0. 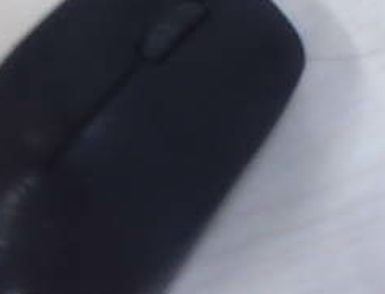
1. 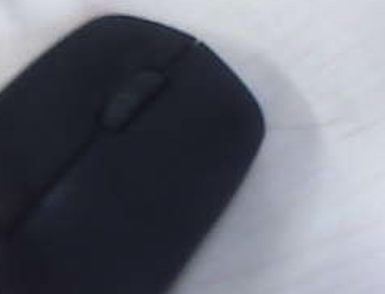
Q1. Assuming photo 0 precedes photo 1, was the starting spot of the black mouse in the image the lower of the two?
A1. No

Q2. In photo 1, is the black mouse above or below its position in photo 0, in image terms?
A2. Below

